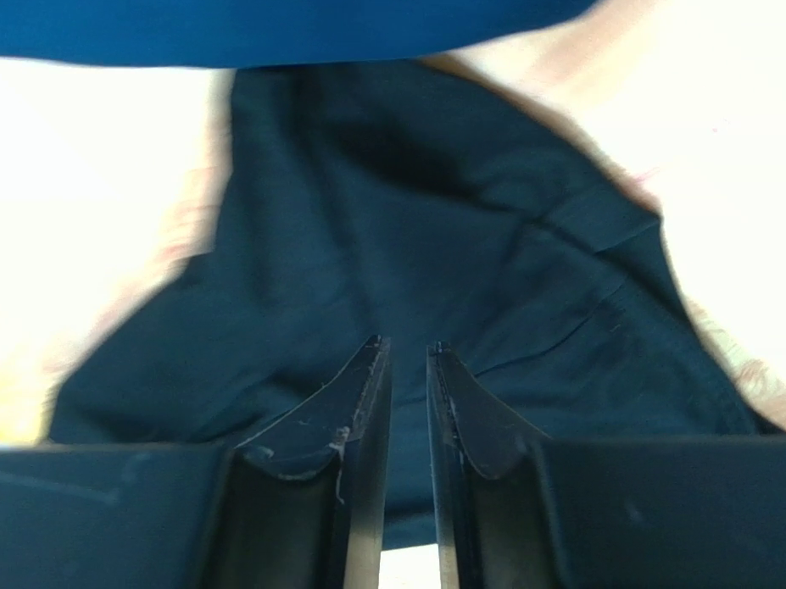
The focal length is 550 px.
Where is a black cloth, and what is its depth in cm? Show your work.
Position in the image: (425, 225)
Endpoints: (214, 245), (755, 417)
Size in the image = √((755 - 214)² + (417 - 245)²) = 568 px
Actual size ≈ 28.3 cm
Depth = focal length · actual size / size in the image = 550 · 28.3 / 568 = 27.4 cm
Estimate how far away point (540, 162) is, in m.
0.217
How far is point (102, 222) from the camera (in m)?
0.336
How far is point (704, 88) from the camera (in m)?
0.184
